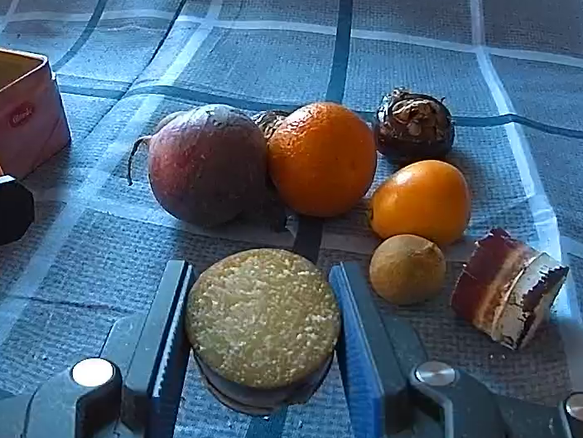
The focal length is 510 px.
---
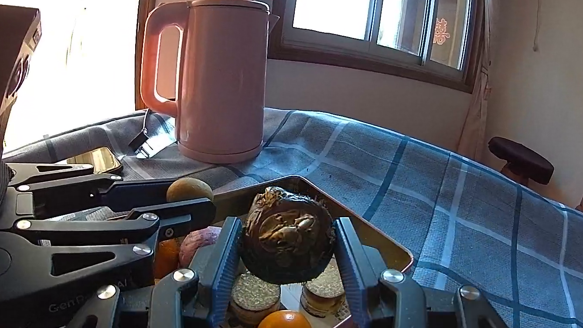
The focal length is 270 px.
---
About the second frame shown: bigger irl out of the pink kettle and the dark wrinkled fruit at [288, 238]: the pink kettle
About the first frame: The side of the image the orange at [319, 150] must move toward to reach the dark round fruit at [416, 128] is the right.
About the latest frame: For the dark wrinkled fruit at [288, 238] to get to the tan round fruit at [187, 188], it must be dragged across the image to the left.
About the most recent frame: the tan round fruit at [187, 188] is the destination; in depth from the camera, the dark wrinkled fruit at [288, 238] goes farther
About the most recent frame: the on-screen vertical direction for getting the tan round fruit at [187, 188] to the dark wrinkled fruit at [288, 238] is down
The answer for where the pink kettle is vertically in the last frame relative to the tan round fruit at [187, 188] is up.
